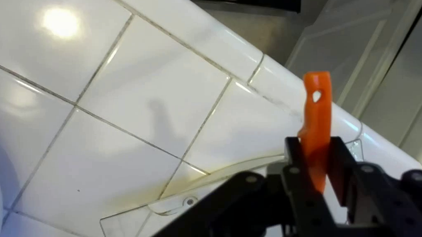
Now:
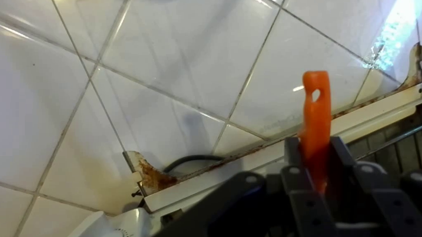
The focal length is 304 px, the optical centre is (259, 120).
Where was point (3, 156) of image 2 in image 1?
out of view
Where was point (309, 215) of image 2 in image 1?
on the gripper
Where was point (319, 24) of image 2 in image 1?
hidden
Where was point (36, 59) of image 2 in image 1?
out of view
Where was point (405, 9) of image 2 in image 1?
hidden
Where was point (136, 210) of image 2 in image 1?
out of view
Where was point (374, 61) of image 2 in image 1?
hidden
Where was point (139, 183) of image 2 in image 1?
out of view
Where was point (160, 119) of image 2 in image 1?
out of view
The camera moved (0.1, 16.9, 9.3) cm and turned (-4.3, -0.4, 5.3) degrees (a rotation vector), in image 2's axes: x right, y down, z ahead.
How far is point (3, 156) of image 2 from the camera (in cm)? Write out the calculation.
Same point in image 1: out of view, so can't triangulate
Estimated depth ≈ 22.1 cm
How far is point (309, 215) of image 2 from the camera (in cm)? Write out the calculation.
Same point in image 1: it moves with the camera, so can't triangulate
Estimated depth ≈ 9.2 cm
